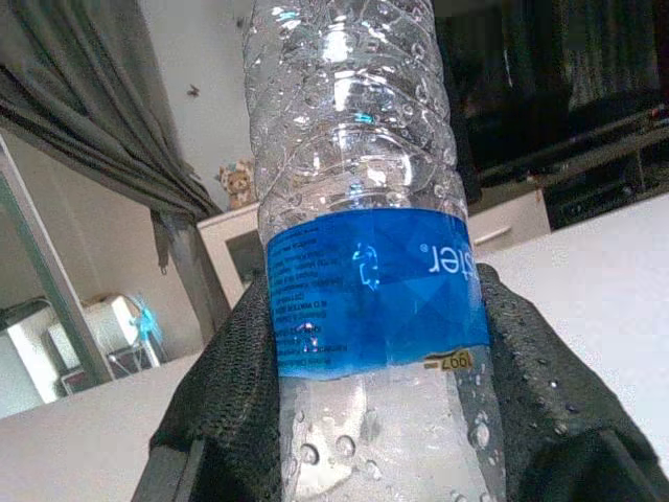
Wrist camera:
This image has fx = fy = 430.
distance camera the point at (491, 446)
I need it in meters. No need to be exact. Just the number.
0.07
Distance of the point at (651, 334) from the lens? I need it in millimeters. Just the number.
369
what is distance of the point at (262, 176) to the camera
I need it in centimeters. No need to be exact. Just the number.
9
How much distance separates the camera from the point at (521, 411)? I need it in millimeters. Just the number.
65
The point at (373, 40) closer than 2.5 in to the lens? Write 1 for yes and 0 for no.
0
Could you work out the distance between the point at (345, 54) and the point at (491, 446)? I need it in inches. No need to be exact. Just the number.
3
